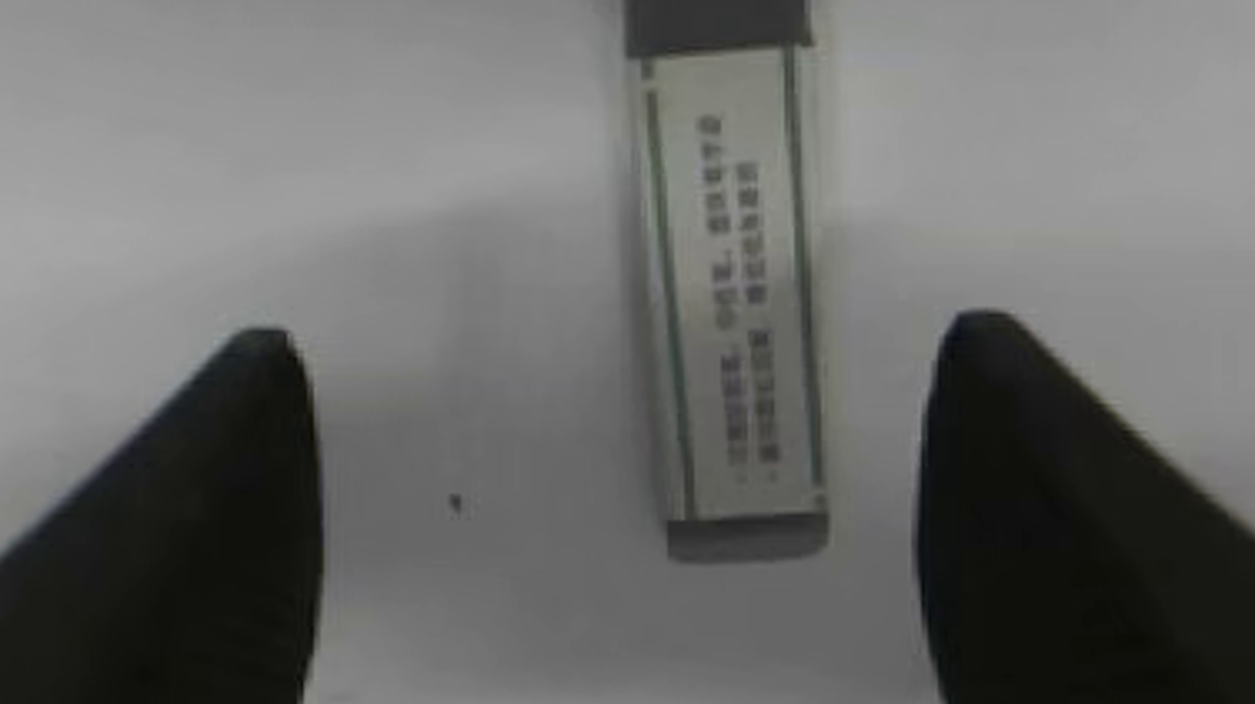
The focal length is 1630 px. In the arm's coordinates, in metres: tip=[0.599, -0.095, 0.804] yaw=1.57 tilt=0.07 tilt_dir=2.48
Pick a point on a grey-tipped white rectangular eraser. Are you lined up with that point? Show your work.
Grey-tipped white rectangular eraser: pixel (732, 255)
Spot straight below the gripper: (607, 239)
Error right in the picture ≈ 0.010 m
Error up in the picture ≈ 0.003 m
Picture right, in the arm's axes = (cos(yaw), sin(yaw)) = (cos(1.57), sin(1.57)) = (0.001, 1.000)
Picture up, in the arm's axes = (-sin(yaw), cos(yaw)) = (-1.000, 0.001)
Move = error right × picture right + error up × picture up = 0.010 × (0.001, 1.000) + 0.003 × (-1.000, 0.001) = (-0.003, 0.010) m
Goal = tip + move = (0.599, -0.095) + (-0.003, 0.010) = (0.596, -0.085) m
Distance to move = √((-0.003)² + 0.010²) = 0.010 m
Lined up (within 0.02 m)? 0.010 < 0.02, so yes
